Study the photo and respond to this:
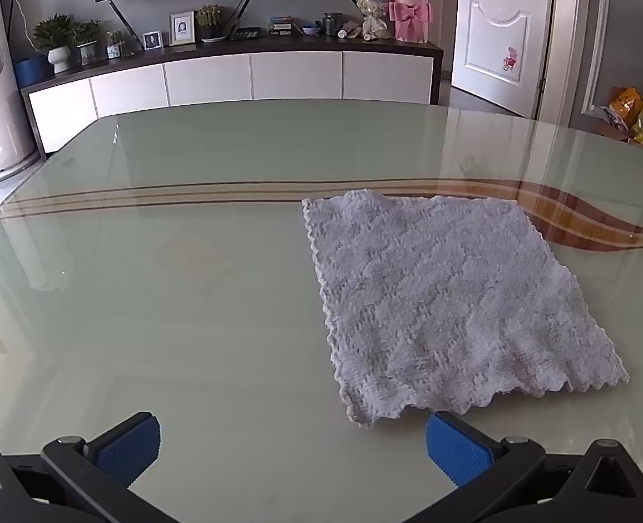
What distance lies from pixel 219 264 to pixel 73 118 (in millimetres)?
2101

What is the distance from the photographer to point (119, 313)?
0.299m

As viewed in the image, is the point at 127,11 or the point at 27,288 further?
the point at 127,11

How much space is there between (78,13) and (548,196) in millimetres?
2473

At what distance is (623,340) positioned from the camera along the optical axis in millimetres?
283

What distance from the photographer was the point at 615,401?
0.236 metres

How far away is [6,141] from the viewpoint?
1.822 metres

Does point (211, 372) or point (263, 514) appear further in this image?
point (211, 372)

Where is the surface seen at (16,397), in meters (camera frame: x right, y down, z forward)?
(-0.219, 0.090, 0.231)

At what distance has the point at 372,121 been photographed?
0.641 m

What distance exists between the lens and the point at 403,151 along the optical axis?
1.789 ft

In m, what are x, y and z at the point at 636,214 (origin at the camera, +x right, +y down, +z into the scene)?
(0.445, -0.085, 0.468)

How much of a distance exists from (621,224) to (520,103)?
2.426 m

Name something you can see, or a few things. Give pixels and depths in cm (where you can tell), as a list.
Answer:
- towel [451,302]: 29.1 cm
- door [501,20]: 225.9 cm
- cabinet [233,76]: 174.4 cm
- glass table [178,288]

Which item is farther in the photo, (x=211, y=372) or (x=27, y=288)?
(x=27, y=288)

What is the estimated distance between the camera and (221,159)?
0.522 metres

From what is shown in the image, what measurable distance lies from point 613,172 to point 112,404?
2.497ft

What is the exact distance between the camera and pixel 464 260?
1.093 feet
